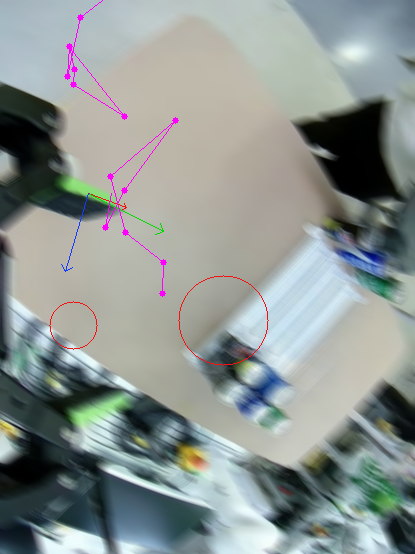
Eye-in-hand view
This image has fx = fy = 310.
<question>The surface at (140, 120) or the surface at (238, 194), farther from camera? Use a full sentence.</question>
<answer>Between the surface at (140, 120) and the surface at (238, 194), the object deeper in the scene is the surface at (238, 194).</answer>
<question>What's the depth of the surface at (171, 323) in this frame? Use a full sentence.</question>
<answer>The surface at (171, 323) lies at roughly 0.598 m from the camera.</answer>
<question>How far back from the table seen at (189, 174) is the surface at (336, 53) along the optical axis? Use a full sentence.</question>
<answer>The surface at (336, 53) sits deeper in the scene than the table seen at (189, 174), by 0.879 m.</answer>
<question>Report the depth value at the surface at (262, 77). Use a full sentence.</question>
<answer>From the viewpoint of this photo, the surface at (262, 77) is 1.329 m away.</answer>
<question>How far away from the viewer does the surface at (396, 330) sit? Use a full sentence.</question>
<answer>The camera is separated from the surface at (396, 330) by 0.859 m.</answer>
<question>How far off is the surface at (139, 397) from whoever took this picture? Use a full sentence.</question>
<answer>From the viewpoint of this photo, the surface at (139, 397) is 0.796 m away.</answer>
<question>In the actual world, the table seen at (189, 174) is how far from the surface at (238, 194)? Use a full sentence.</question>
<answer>The real-world distance between the table seen at (189, 174) and the surface at (238, 194) is approximately 0.098 m.</answer>
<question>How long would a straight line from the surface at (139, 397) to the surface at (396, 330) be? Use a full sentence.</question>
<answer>Measured in 3D, the distance from the surface at (139, 397) to the surface at (396, 330) is 0.807 m.</answer>
